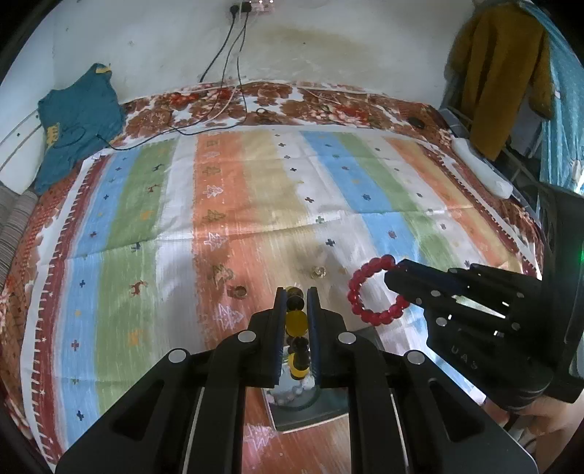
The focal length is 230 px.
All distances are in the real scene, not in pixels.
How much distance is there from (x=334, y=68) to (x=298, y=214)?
87.5cm

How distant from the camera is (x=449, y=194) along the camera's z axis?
1.979ft

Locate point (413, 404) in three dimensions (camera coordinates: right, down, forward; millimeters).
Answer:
(34, 47, 45)

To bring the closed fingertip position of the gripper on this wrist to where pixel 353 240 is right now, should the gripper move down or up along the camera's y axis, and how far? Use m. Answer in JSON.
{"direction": "up", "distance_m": 0.035}

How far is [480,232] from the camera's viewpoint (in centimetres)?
50.9

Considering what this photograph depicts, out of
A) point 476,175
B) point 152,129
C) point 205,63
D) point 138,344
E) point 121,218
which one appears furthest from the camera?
point 476,175

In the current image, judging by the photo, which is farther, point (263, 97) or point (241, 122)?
point (263, 97)

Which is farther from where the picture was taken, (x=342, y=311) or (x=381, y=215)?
(x=381, y=215)

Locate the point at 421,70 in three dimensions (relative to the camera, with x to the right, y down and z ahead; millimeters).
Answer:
(701, -955, 833)

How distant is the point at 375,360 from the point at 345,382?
1.3cm

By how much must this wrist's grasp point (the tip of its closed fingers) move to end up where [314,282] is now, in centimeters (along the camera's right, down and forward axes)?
(2.9, 3.1, 21.5)

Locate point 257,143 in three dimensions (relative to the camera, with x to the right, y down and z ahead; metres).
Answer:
(-0.106, -0.268, 0.574)

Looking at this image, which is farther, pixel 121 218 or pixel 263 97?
pixel 263 97

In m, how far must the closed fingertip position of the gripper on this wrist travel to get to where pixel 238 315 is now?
0.19

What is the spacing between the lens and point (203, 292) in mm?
300

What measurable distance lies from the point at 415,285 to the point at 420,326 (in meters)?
0.23

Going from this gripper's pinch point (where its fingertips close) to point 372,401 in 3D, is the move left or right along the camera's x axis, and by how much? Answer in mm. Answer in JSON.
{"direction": "right", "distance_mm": 21}

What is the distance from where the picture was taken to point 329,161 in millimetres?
569

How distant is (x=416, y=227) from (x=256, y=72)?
0.89m

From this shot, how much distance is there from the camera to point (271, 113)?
718 millimetres

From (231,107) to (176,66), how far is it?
375 mm

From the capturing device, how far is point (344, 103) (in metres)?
0.83

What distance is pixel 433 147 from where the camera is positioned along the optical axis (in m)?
0.84

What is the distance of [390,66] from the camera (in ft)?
2.69

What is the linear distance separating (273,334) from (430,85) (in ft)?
4.92

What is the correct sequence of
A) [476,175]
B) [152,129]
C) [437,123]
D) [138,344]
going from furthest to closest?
[437,123] > [476,175] > [152,129] > [138,344]

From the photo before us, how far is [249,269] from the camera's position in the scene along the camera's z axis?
34.1 cm
